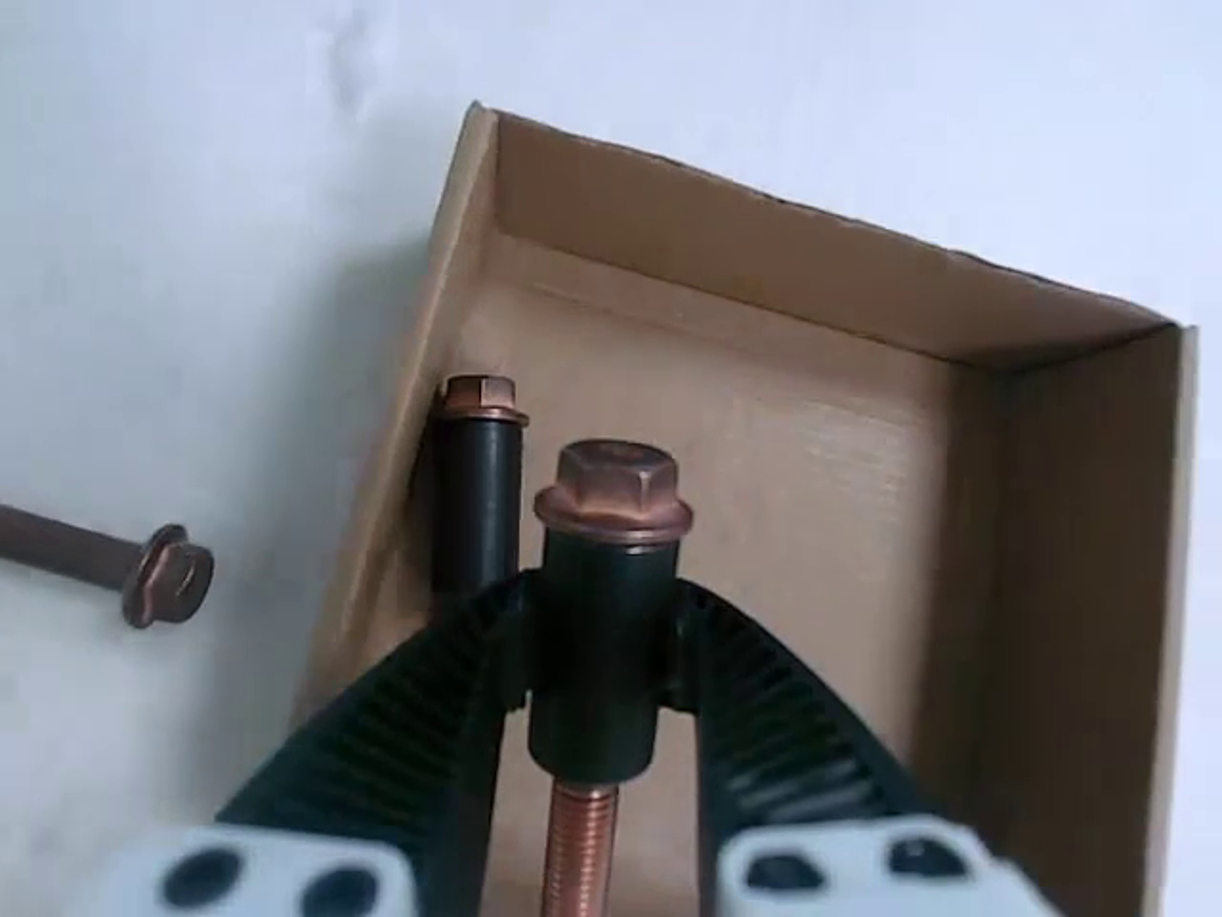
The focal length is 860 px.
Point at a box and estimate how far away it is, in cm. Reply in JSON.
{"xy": [927, 440], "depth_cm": 21.1}
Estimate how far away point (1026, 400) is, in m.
0.208
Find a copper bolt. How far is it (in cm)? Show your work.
Location: (583, 810)
Endpoints: (546, 847), (612, 854)
Size in pixels = √((612 − 546)² + (854 − 847)²) = 66 px
Physical size ≈ 1.0 cm
Depth = focal length × physical size ÷ size in pixels = 860 × 1.0 ÷ 66 = 13.0 cm
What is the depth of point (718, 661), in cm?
10.9
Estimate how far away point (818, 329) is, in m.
0.209
